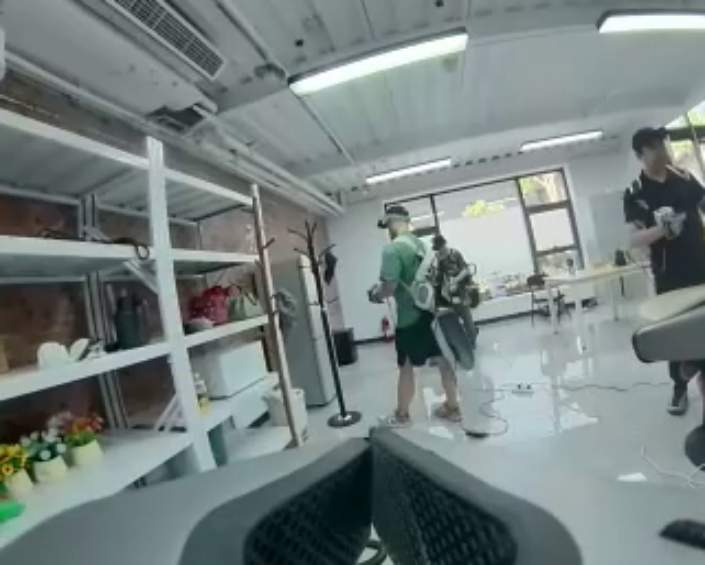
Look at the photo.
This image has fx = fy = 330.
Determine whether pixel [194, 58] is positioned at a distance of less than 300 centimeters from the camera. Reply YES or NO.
YES

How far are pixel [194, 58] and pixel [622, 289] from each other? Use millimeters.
6352 millimeters

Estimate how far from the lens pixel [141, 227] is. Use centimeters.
197.4 centimeters

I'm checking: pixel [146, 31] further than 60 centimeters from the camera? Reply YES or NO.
YES

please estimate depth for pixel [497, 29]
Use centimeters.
184.0 centimeters

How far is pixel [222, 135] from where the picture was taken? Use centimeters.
241.3 centimeters

